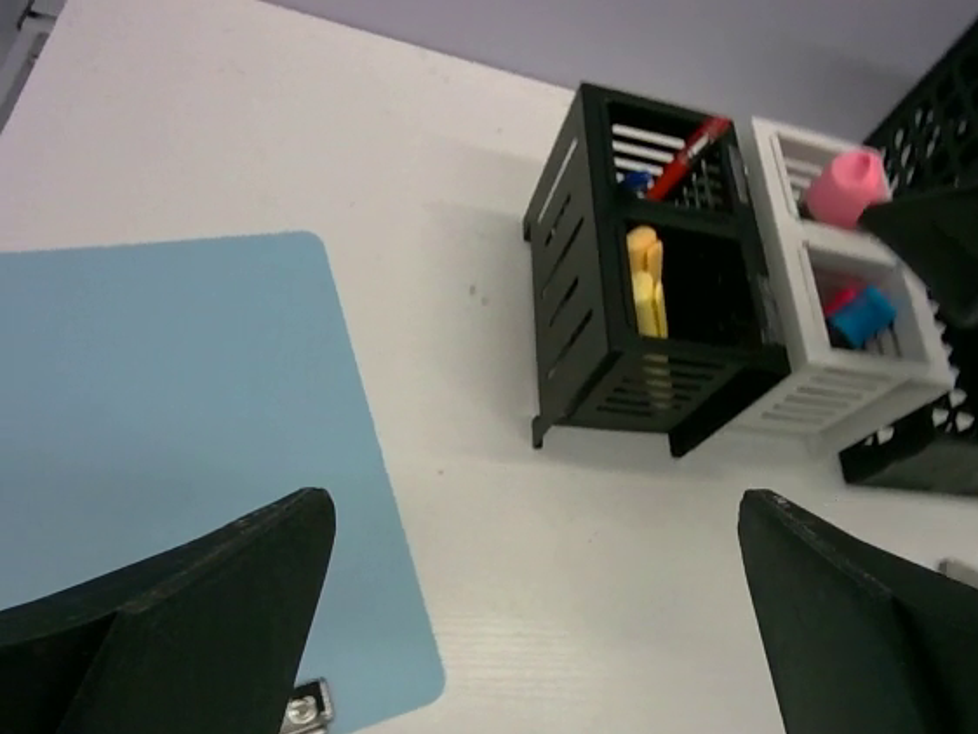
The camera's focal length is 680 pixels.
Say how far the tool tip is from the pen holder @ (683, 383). 25.0 centimetres
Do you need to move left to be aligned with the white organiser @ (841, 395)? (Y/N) N
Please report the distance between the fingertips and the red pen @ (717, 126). 35.0 centimetres
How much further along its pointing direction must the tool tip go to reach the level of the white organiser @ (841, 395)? 20.3 centimetres
